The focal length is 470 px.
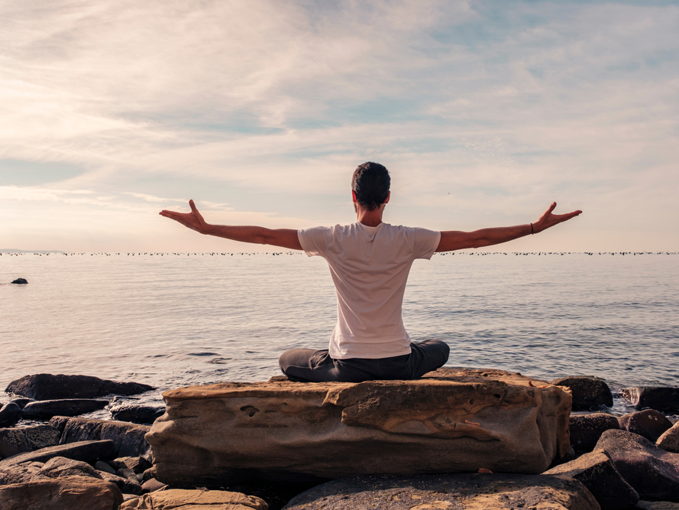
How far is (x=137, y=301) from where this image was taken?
2821 centimetres

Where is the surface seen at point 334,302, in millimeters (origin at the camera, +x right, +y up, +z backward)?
(-304, -2795, -27696)

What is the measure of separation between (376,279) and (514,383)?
1.64m

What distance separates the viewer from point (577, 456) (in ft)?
22.6

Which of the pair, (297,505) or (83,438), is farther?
(83,438)

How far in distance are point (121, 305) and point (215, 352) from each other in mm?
14483

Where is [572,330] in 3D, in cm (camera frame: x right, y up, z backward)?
(888, -289, -1777)

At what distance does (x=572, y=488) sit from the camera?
369 cm

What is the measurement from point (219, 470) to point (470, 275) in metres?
50.9

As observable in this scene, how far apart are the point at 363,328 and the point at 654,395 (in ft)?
27.7

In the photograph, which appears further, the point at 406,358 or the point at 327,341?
the point at 327,341

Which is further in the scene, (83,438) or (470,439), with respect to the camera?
(83,438)

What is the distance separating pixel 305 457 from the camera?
14.7 feet

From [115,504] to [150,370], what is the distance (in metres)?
8.83

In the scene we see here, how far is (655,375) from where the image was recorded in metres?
12.1

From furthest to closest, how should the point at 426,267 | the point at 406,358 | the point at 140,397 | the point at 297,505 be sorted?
1. the point at 426,267
2. the point at 140,397
3. the point at 406,358
4. the point at 297,505

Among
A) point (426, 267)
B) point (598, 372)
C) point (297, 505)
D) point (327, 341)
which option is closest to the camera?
point (297, 505)

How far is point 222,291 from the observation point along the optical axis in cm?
3434

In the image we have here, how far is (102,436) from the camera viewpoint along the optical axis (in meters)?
7.46

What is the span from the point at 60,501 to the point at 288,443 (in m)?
2.07

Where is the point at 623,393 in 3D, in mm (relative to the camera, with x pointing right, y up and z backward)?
(6238, -3036, -10212)

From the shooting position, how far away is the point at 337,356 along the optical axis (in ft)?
14.9

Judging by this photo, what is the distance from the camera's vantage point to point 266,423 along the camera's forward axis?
14.9ft
